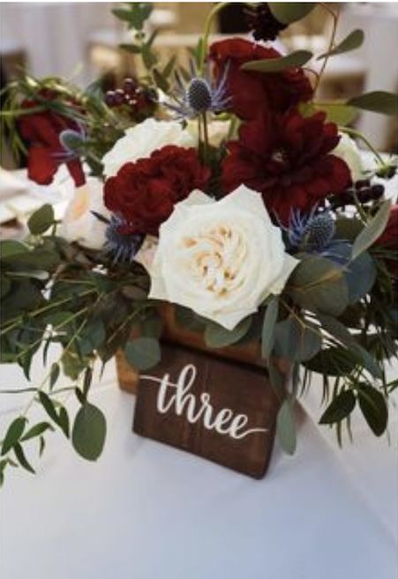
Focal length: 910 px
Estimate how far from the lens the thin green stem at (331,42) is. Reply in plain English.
The range from the camera to the thin green stem at (331,42) is 697 mm.

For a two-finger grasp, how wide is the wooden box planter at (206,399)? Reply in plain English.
To fit around the wooden box planter at (206,399), the fingers should spread 139 mm.

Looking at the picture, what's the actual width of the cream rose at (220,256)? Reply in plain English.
The cream rose at (220,256) has a width of 89 mm.

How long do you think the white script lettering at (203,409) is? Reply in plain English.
The object referred to as the white script lettering at (203,409) is roughly 109 mm long.

